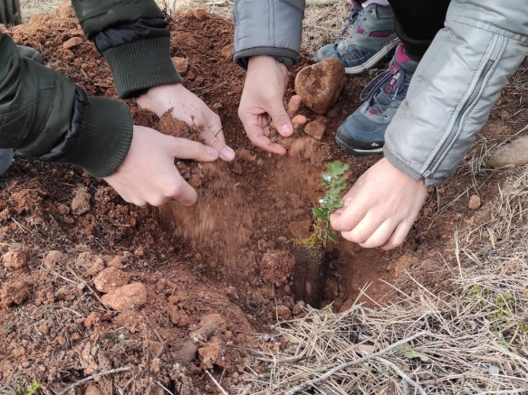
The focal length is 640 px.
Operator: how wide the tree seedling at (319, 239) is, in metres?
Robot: 0.046 metres.
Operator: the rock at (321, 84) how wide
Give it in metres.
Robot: 0.076 metres.
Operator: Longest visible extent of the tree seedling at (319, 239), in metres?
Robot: 0.201 metres.
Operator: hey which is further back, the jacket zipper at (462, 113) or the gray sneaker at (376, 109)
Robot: The gray sneaker.
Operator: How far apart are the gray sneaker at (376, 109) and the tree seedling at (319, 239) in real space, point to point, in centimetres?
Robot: 23.0 centimetres.
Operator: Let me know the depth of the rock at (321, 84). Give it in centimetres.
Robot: 102.0 centimetres.
